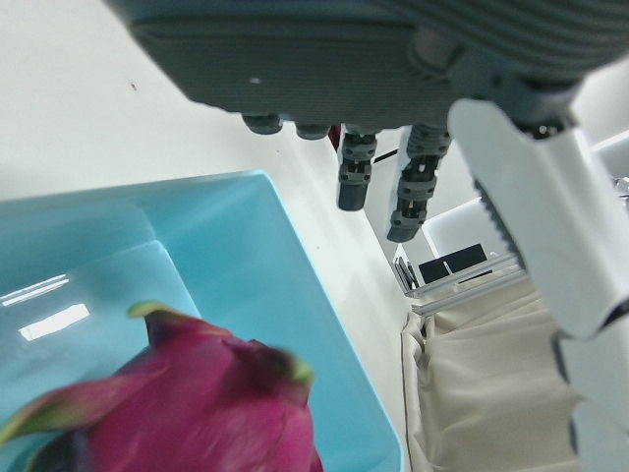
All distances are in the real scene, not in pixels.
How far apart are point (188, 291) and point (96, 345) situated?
96 mm

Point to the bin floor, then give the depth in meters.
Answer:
(134, 289), 0.300 meters

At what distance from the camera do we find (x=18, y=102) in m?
0.285

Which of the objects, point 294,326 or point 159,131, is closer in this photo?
point 294,326

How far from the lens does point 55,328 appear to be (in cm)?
24.0

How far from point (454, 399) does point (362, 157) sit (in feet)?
2.398

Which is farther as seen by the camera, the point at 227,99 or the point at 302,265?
the point at 302,265

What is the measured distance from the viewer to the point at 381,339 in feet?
2.868

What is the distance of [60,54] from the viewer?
34.0 cm

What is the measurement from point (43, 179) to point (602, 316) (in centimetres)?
29.8

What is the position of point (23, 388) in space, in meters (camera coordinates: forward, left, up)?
(0.213, 0.138, -0.073)

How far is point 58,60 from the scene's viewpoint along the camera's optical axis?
0.335 m

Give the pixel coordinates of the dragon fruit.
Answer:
(198, 414)

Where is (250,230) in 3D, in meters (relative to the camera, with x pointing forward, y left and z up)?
(0.328, 0.048, 0.003)

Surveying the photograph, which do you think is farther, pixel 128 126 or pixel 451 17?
pixel 128 126

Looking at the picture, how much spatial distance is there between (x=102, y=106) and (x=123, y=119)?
2.1 cm

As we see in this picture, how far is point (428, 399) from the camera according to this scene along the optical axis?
875 millimetres

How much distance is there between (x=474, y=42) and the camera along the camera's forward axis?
7.2 cm

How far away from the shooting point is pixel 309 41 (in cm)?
8.9
